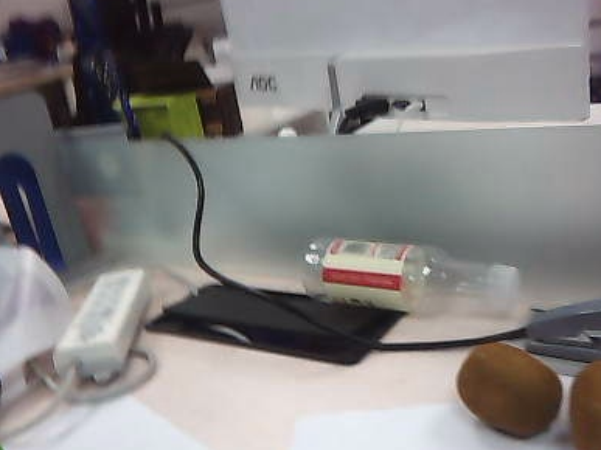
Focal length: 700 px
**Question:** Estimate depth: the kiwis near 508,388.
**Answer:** 18.3 inches

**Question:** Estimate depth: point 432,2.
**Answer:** 30.0 inches

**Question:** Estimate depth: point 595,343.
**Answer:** 21.3 inches

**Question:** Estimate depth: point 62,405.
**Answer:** 25.0 inches

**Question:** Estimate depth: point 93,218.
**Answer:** 38.1 inches

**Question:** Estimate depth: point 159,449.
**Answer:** 21.3 inches

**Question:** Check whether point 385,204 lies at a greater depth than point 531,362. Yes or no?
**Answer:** yes

